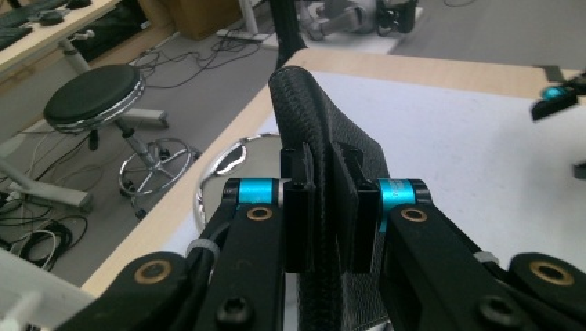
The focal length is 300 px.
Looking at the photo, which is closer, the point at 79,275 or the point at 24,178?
the point at 79,275

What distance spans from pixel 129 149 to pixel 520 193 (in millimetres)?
1673

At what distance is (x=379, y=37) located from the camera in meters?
1.827

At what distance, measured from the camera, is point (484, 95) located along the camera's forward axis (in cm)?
43.3

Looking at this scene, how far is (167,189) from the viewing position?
4.215 ft

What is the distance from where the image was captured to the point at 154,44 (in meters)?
2.442

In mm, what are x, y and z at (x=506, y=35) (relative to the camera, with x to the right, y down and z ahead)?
(1190, -730, 1660)

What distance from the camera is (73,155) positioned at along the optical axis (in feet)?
5.366

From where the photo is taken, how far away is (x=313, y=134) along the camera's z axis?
120 mm

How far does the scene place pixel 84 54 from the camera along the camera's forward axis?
6.926 feet

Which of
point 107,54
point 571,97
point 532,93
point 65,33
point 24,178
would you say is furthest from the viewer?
point 107,54

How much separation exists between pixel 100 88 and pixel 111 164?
68.4 cm

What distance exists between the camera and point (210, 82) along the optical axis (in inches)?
74.39

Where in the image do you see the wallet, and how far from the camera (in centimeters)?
[311,124], 12.3 centimeters

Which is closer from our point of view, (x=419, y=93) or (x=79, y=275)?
(x=419, y=93)

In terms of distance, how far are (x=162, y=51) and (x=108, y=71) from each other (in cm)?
150.7

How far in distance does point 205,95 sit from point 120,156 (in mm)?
577

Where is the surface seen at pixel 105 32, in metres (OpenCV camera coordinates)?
(-1.368, -0.974, 2.169)
